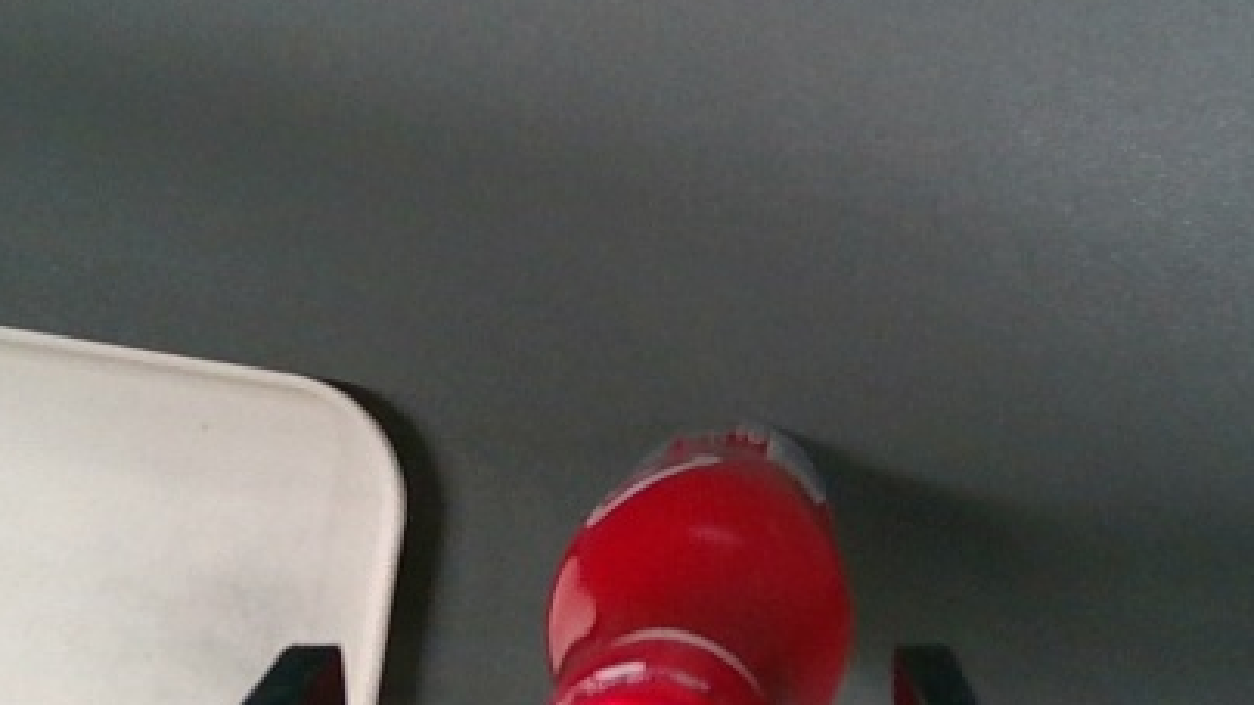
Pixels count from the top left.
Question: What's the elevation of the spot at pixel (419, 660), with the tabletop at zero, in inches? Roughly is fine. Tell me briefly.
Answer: It's 0in up.

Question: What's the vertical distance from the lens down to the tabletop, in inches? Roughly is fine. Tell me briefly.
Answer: The camera is at 12in.

